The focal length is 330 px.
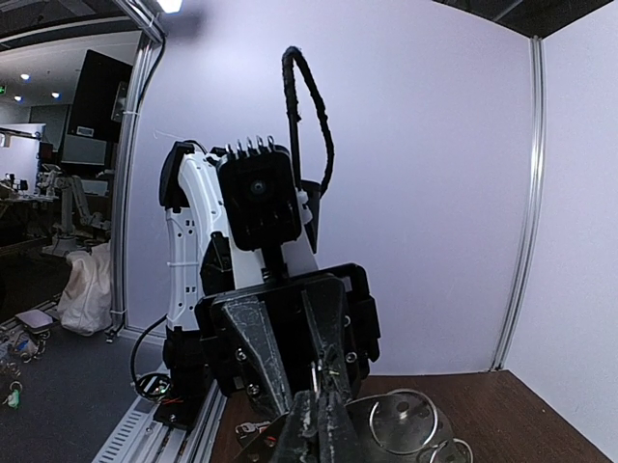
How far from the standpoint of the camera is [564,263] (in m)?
0.605

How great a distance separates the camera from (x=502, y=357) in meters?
0.762

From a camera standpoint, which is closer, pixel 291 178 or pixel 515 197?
pixel 291 178

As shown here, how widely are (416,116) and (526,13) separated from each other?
3.172 meters

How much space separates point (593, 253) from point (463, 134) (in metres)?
0.410

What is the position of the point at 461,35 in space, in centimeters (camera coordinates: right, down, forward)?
(37.8, -49.5, 67.8)

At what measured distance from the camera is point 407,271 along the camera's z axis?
2.420 feet

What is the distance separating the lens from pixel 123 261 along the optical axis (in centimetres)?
68.9

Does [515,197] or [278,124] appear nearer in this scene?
[278,124]

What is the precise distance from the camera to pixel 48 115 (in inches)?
144.82

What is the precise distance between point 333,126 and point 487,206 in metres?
0.423

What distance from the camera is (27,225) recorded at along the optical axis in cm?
298.4

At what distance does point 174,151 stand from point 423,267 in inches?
23.10

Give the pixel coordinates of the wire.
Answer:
[312, 374]

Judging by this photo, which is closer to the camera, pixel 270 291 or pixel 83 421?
pixel 270 291

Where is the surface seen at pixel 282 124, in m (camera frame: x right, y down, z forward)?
(-0.066, -0.224, 0.679)

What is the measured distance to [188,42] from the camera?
2.105 ft

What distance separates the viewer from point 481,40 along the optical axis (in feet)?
2.238
